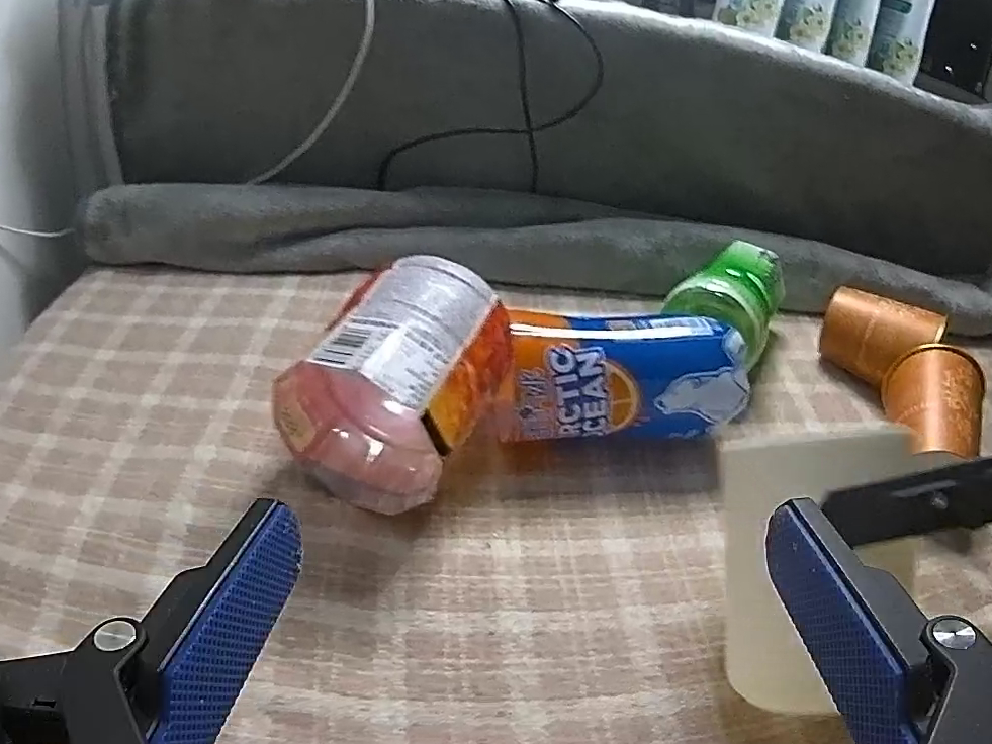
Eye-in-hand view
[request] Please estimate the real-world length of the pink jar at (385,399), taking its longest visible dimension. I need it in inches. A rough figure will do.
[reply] Best guess, 4 inches.
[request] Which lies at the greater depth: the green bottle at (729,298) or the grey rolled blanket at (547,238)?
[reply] My answer is the grey rolled blanket.
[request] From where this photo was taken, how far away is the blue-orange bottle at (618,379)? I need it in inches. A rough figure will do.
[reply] Estimated at 11 inches.
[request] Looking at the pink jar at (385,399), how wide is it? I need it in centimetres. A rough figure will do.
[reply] It measures about 7 centimetres.
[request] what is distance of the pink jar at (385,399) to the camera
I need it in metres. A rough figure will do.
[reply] Close to 0.22 metres.
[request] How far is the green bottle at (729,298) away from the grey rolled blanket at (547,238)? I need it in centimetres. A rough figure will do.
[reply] My estimate is 14 centimetres.
